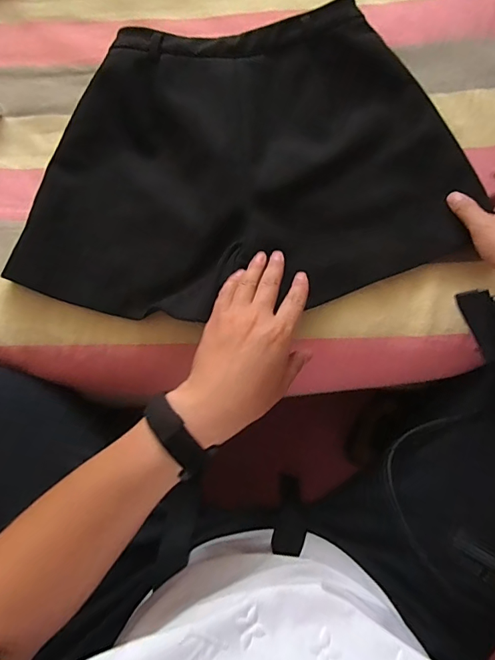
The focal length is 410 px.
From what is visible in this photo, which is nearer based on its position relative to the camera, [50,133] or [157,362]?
[157,362]

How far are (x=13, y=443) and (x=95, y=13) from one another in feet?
1.886

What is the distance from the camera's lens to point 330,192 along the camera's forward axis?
1.491 ft

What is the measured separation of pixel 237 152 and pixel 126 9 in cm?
30.8

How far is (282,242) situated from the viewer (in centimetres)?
44.3

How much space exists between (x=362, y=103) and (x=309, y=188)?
14.1cm

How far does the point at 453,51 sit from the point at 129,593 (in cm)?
71.7

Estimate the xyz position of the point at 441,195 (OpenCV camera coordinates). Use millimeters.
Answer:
(222, -156, 438)

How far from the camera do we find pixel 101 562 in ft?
1.151

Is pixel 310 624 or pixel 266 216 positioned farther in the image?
pixel 266 216

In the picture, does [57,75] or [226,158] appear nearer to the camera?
[226,158]

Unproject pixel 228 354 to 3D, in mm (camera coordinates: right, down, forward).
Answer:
(-14, 16, 363)

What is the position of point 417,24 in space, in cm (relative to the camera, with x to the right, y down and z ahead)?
(23.2, -41.9, 49.0)

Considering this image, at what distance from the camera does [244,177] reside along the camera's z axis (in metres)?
0.460

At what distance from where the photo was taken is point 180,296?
18.05 inches

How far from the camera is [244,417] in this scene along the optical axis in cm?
35.7

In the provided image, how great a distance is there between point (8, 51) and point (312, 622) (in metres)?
0.742

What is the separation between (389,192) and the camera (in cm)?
44.6

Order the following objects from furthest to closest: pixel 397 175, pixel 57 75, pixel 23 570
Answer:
pixel 57 75, pixel 397 175, pixel 23 570

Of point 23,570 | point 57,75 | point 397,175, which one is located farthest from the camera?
point 57,75

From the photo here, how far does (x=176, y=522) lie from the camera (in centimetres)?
47.7

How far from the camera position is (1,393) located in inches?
19.60

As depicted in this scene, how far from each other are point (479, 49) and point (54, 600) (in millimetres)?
718
